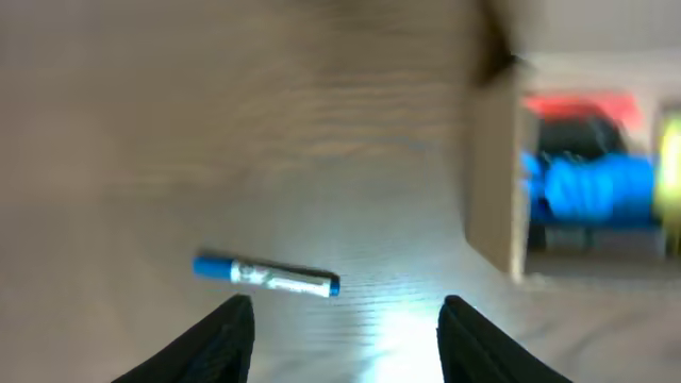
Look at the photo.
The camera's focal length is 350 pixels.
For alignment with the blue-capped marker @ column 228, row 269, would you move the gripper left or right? Left
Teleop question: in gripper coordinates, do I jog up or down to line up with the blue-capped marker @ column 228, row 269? Down
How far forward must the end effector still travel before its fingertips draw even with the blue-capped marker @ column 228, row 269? Approx. 185 mm
